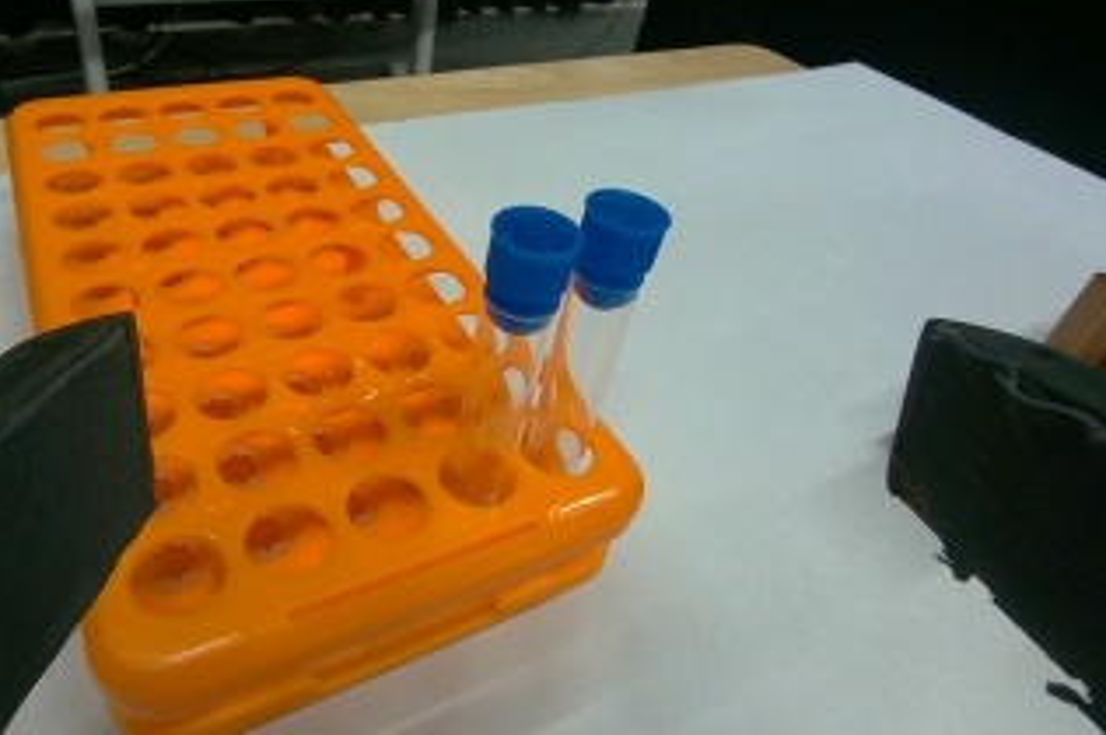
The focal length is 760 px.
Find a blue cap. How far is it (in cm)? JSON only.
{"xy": [533, 236], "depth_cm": 13.6}
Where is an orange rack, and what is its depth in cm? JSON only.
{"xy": [218, 211], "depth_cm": 24.7}
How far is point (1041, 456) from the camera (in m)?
0.068
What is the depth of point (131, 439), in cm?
8.3
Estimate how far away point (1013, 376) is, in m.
0.072
